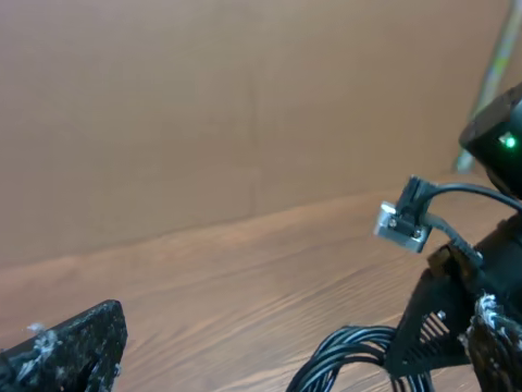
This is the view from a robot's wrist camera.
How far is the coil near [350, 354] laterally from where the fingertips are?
Right 38 millimeters
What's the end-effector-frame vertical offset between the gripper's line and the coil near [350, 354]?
Down 155 millimeters
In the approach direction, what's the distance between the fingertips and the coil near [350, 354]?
119 millimeters
